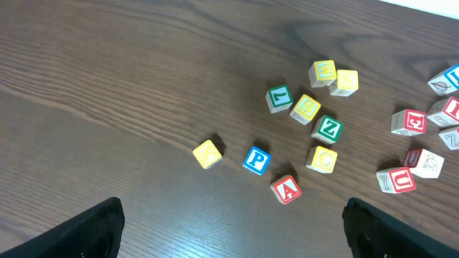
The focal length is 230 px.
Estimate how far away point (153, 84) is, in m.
0.382
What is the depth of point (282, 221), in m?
0.335
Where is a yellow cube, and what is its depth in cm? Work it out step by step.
Pixel: (206, 153)
Endpoints: (200, 145), (213, 163)
Size in the image = sqrt((213 - 200)^2 + (163 - 145)^2) = 22 px
True size: about 3.1 cm
Distance = focal length * true size / size in the image = 230 * 3.1 / 22 = 32.4 cm
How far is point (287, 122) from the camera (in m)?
0.363
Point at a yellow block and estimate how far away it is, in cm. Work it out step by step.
Pixel: (324, 67)
Endpoints: (315, 70), (335, 70)
Size in the image = 335 - 315 = 20 px
True size: about 2.9 cm
Distance = focal length * true size / size in the image = 230 * 2.9 / 20 = 33.4 cm
